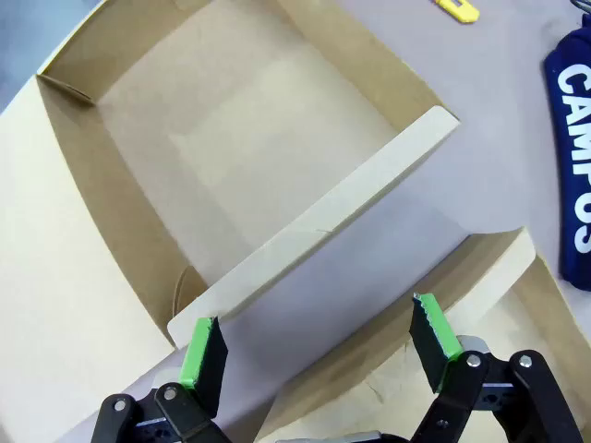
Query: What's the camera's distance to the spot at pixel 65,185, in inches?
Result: Approximately 7.1 in.
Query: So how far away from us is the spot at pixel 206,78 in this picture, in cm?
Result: 26.0 cm or so.
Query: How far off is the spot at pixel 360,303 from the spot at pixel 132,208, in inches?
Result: Around 7.1 in.
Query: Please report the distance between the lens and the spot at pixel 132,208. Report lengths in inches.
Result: It's 8.9 in away.
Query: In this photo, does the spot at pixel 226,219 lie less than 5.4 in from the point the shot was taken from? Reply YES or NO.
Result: NO.
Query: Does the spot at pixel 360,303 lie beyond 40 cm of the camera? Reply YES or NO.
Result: NO.
